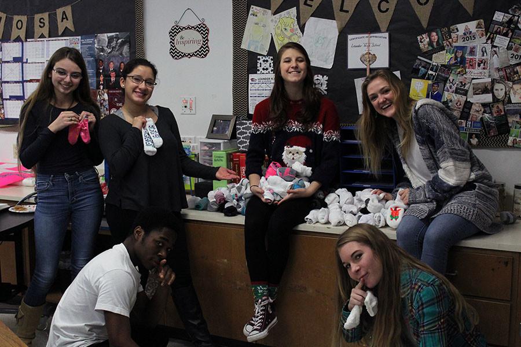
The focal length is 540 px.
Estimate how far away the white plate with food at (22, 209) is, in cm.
279.5
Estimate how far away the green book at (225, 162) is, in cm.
295.1
